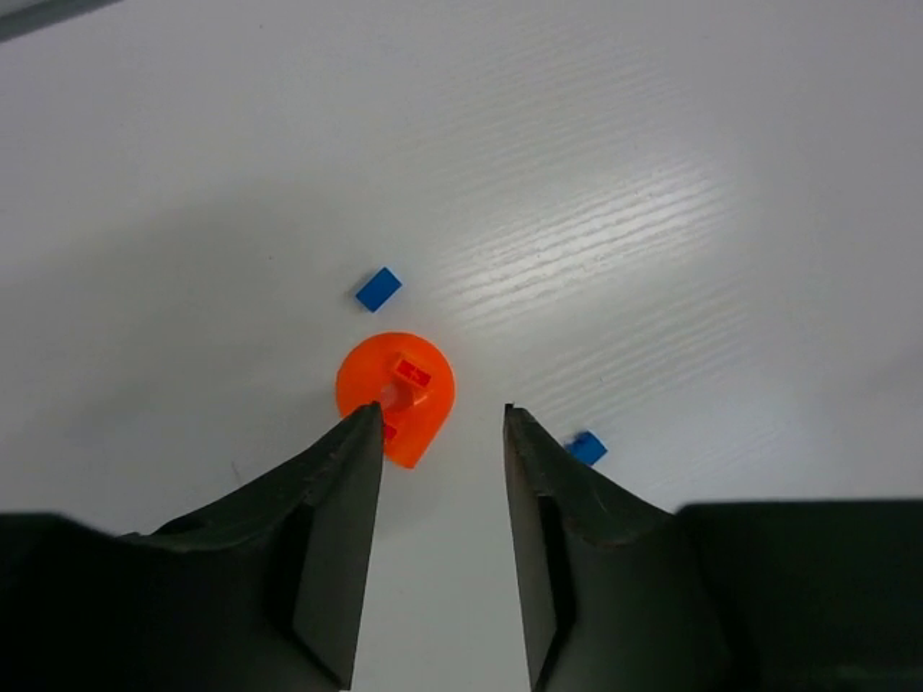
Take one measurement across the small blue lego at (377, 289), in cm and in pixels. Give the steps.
Actual span ~ 1.6 cm
Edge pixels: (363, 305), (393, 274)
Span in pixels = sqrt((393 - 363)**2 + (305 - 274)**2) = 43 px
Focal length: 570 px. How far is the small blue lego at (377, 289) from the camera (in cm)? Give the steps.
Distance = focal length * actual span / span in pixels = 570 * 1.6 / 43 = 21.2 cm
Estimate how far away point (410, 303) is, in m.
0.225
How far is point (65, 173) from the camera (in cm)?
20.2
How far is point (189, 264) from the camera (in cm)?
21.2
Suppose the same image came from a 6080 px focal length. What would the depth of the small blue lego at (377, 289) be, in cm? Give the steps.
Distance = focal length * actual span / span in pixels = 6080 * 1.6 / 43 = 226.2 cm
